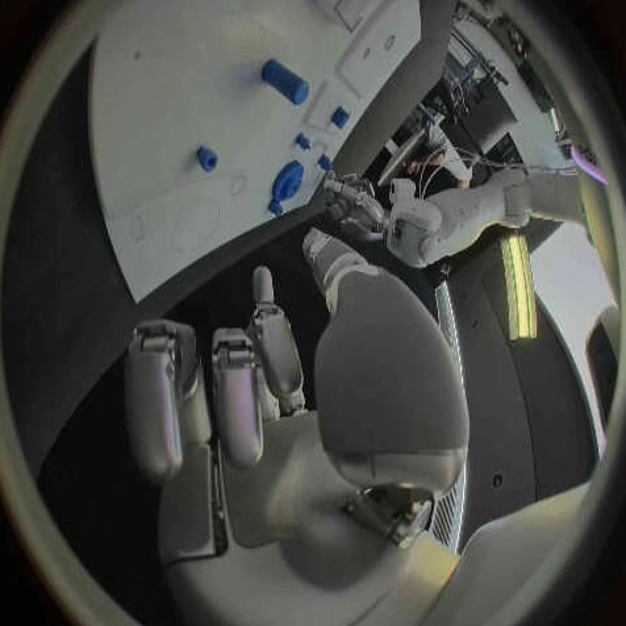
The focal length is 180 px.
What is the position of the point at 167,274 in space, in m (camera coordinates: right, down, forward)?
(-0.172, -0.037, 0.165)

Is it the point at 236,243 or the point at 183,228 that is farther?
the point at 236,243

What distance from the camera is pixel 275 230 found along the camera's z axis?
0.394 meters

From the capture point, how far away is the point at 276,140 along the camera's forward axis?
6.50 inches

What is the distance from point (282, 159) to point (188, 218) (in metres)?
0.137

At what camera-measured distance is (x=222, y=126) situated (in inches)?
3.87

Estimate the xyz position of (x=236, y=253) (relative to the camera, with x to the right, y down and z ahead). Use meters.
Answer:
(-0.146, -0.091, 0.310)

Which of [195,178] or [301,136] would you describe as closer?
[195,178]

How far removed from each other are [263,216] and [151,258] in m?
0.191

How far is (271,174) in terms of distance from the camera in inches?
8.30

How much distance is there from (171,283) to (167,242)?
8.3cm

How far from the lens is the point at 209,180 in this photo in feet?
0.438

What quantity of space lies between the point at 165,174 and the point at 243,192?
119mm

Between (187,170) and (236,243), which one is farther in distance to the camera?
(236,243)

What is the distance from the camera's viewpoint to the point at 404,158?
122.4cm

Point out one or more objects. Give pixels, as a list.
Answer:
- board (155, 101)

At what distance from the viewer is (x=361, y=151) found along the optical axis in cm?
42.3

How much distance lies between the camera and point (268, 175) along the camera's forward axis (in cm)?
20.8
